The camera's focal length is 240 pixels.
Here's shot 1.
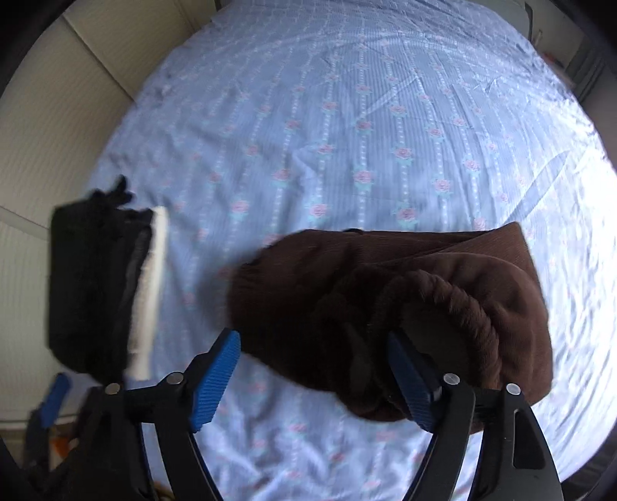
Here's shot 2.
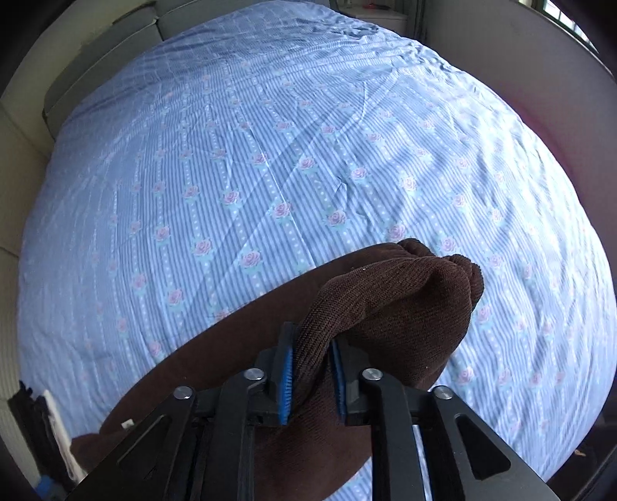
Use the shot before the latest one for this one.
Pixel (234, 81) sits 0.361 metres from the camera.
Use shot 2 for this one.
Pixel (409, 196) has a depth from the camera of 0.263 metres.
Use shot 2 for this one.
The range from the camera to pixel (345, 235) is 0.255 metres.
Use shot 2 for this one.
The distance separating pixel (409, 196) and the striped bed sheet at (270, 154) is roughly 0.191 metres.
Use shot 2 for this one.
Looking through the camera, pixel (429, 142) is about 0.292 metres away.
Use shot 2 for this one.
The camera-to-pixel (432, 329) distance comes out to 0.105 metres.
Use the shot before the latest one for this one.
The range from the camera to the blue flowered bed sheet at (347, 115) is 0.297 metres.
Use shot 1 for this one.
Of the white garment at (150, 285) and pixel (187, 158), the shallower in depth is the white garment at (150, 285).
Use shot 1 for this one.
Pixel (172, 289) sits 0.281 metres from the camera.
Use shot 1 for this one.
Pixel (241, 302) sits 0.207 metres from the camera.
